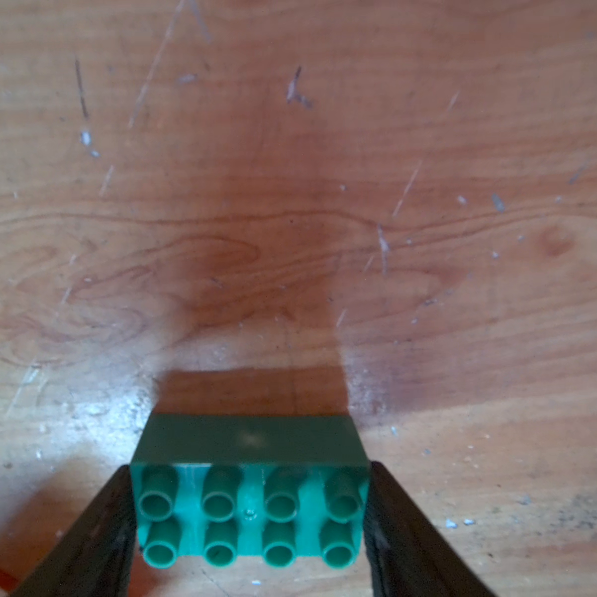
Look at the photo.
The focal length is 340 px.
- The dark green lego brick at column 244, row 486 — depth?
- Roughly 9 cm from the viewpoint.
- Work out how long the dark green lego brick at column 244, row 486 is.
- Roughly 6 cm.
